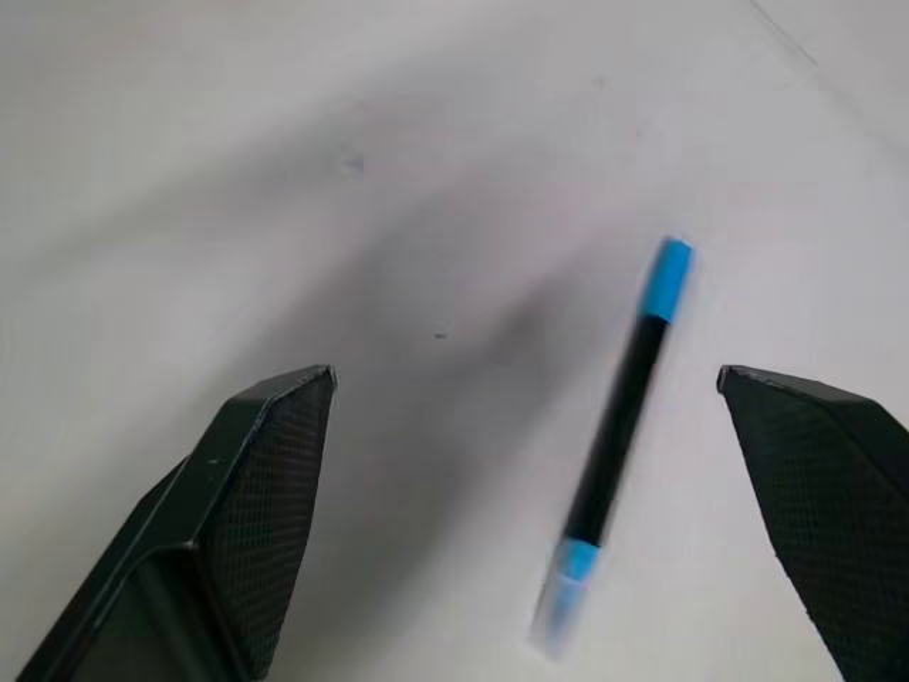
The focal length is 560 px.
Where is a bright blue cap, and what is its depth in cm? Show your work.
Pixel: (673, 262)
Endpoints: (651, 273), (683, 284)
Apparent size = √((683 − 651)² + (284 − 273)²) = 34 px
Real size ≈ 1.3 cm
Distance from the camera = focal length × real size ÷ apparent size = 560 × 1.3 ÷ 34 = 21.4 cm
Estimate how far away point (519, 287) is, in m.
0.202
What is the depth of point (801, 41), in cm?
29.8
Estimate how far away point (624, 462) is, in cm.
18.8
